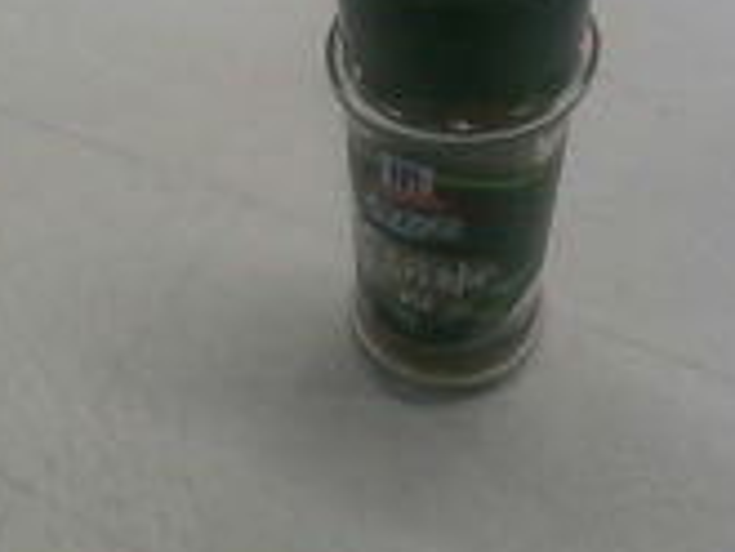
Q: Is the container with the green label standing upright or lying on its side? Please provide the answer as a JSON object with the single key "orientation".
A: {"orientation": "upright"}
Q: Are the camera and the upright spice jar at (456, 113) less than 0.3 meters apart? Yes or no?
A: Yes
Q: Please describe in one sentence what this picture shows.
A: The picture shows a slightly blurry view of a small clear jar with a dark green label and a dark cap, standing on a pale grey surface marked by faint lines.
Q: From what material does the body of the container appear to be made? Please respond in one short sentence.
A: It appears to be made of a clear material, such as glass or plastic.
